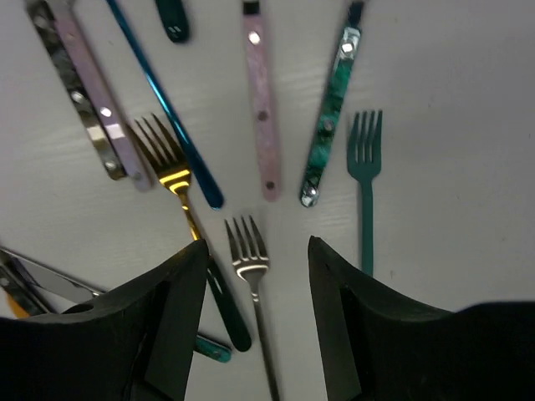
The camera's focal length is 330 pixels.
Q: If you scanned the image starting at its right edge, which would you reach last, the teal riveted handle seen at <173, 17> or the teal fork seen at <364, 137>?
A: the teal riveted handle
Q: Suppose the wrist-camera picture is spun 180 degrees. Of the teal fork seen at <364, 137> or the teal riveted handle, which ends up closer to the image's top?
A: the teal fork
Q: With a horizontal ruler's zero at the left edge of the photo, which has the smaller reading, the gold fork seen at <168, 160> or the silver fork seen at <249, 255>?
A: the gold fork
Q: Which way should the gold fork seen at <168, 160> slide to get farther from the centre of the photo, right or left?
A: left
Q: To put the teal fork seen at <364, 137> on the opposite side of the teal riveted handle in the camera's view, should it be moved right or left?
A: left
